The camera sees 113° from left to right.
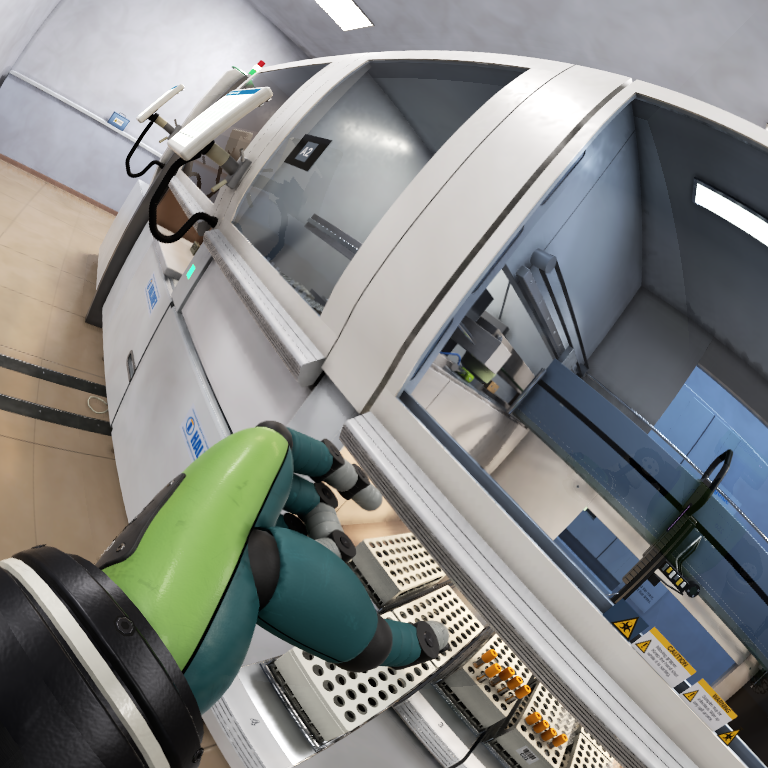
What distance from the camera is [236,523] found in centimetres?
8.6

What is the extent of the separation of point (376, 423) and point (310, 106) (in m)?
0.992

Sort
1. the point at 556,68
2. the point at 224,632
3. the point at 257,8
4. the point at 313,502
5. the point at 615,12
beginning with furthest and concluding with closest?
the point at 257,8 > the point at 615,12 > the point at 556,68 > the point at 313,502 > the point at 224,632

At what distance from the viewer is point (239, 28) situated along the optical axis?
3.389 m

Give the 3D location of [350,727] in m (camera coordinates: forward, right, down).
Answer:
(0.280, -0.033, 0.340)

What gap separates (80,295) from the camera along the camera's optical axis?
209.5 cm

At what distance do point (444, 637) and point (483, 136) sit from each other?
0.694 metres

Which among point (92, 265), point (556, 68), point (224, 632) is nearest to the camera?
point (224, 632)

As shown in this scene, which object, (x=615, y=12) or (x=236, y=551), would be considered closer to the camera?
(x=236, y=551)

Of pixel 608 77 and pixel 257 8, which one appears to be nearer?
pixel 608 77

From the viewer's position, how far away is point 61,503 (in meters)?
1.012

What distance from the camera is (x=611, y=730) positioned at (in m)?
0.259

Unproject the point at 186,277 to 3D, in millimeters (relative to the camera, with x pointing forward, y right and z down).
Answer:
(1192, -681, -367)

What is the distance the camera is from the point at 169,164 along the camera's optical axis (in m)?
1.714

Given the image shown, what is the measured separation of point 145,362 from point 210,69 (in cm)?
494.0

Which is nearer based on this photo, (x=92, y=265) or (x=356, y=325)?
(x=356, y=325)

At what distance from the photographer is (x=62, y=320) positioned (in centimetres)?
175.7

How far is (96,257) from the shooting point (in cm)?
269.5

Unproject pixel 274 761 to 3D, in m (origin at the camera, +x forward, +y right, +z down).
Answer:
(0.242, -0.107, 0.369)

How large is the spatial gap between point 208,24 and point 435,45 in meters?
3.188

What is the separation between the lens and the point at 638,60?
1402 millimetres

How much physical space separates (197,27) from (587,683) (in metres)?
6.218

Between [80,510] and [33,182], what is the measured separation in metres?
4.341
